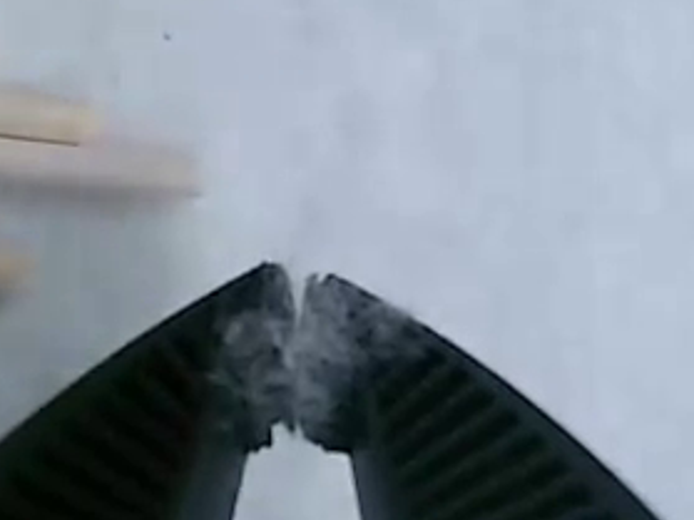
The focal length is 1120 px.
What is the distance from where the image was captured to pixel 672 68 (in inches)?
6.77

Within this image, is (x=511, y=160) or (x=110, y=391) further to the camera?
(x=511, y=160)

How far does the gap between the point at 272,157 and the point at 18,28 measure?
0.038 meters

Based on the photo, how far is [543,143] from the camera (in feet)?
0.545

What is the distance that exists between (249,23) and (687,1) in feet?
0.230

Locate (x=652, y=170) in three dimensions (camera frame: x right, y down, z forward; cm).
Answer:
(4.7, -1.4, 16.9)

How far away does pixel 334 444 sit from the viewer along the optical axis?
0.117m

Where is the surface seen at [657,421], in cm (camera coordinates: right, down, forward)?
(4.5, 2.3, 16.5)

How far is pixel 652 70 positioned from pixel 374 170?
0.048 meters

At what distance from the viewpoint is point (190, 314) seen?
124 mm

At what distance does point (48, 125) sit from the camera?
0.147 metres

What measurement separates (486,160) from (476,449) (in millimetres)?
68

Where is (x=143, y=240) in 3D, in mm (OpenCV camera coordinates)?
(-27, -3, 152)

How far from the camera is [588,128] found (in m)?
0.168

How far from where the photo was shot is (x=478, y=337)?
0.160 metres

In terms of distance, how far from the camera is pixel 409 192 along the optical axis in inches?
6.33

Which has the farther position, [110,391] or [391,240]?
[391,240]

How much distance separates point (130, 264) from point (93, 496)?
0.179ft

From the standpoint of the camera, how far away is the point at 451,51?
6.48 inches
